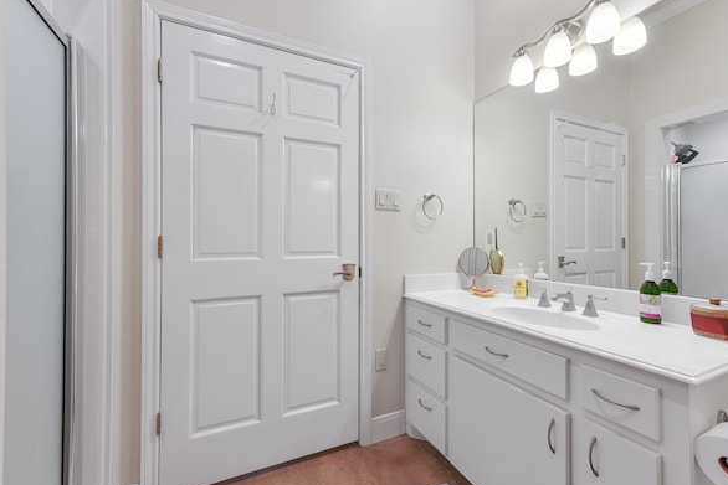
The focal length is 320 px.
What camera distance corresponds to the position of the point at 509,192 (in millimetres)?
1840

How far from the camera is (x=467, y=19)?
79.7 inches

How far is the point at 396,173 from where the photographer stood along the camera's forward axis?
1804mm

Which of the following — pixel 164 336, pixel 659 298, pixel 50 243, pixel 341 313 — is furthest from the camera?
pixel 341 313

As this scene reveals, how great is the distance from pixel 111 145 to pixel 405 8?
1.66m

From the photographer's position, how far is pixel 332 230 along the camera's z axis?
5.42 ft

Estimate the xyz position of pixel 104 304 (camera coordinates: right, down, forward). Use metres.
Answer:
(-0.90, 0.22, 1.13)

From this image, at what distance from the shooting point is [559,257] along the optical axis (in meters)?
1.59

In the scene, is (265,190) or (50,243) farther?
(265,190)

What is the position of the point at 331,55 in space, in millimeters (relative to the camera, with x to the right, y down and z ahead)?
(-166, -953, 1631)

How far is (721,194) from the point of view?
1.06 m

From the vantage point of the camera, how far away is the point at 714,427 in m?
0.73

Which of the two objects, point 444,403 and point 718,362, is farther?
point 444,403

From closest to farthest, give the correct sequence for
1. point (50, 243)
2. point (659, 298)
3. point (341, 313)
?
1. point (50, 243)
2. point (659, 298)
3. point (341, 313)

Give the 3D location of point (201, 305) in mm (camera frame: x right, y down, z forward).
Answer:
(-701, 275, 1398)

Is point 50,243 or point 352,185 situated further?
point 352,185

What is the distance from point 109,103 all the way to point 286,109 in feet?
2.22

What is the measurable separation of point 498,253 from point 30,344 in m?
1.97

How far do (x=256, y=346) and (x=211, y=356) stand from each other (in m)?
0.19

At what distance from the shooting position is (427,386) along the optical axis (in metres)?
1.59

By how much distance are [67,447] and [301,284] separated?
948 mm

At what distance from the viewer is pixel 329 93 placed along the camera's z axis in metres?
1.64

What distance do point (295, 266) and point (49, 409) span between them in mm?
926
